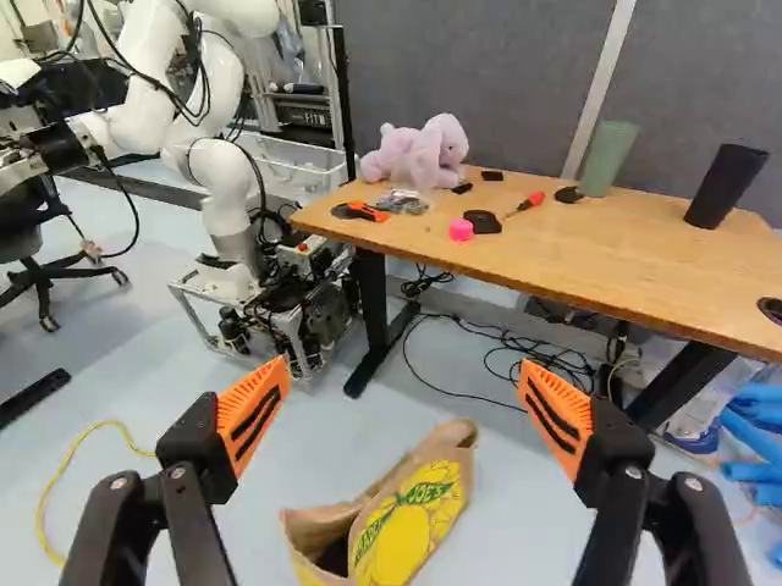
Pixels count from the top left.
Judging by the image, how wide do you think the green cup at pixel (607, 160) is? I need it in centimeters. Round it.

9cm.

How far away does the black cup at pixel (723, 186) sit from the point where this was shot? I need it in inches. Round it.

23in.

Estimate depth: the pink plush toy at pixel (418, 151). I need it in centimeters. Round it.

74cm.

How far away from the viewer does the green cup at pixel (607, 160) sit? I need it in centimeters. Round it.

72cm.

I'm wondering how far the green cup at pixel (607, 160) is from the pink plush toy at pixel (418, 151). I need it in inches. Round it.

19in.

